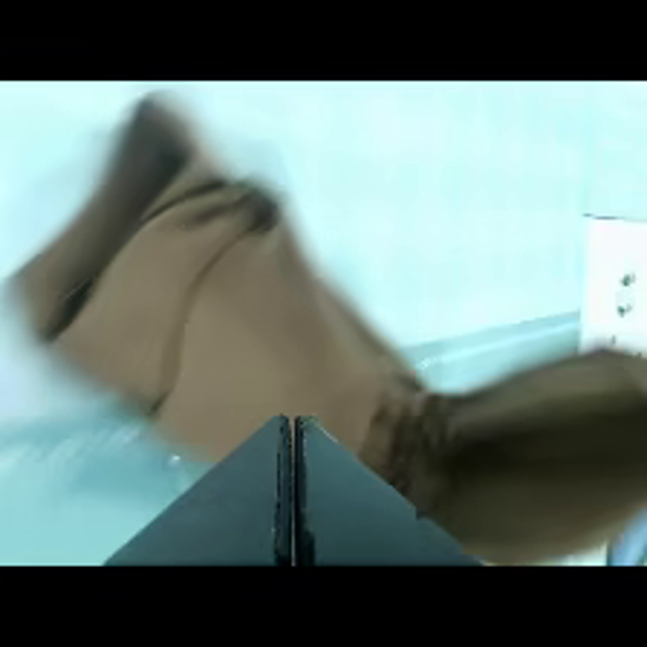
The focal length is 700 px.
nearer the camera, the spot at pixel (495, 362) or the spot at pixel (215, 171) ... the spot at pixel (215, 171)
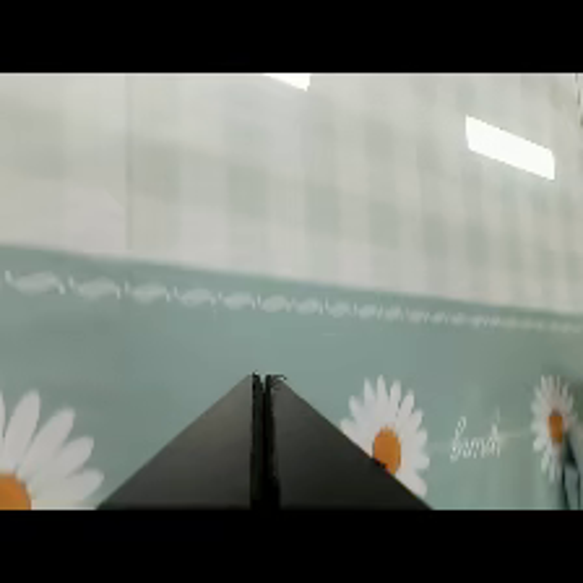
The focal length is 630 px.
nearer the camera, the spot at pixel (42, 495) or the spot at pixel (352, 165) ... the spot at pixel (42, 495)
